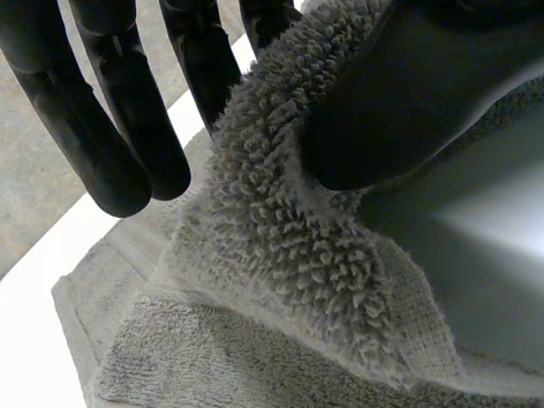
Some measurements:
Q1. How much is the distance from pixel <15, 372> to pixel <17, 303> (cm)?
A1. 16.2

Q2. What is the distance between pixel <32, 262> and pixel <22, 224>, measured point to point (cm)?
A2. 8.2

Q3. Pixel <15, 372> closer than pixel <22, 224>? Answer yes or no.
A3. yes

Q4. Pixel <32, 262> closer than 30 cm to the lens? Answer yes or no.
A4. no

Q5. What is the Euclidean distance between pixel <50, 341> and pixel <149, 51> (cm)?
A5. 44.7

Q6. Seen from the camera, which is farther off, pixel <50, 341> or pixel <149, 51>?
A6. pixel <149, 51>

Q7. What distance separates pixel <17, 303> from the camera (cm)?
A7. 51.4

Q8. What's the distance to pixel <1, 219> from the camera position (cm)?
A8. 63.7

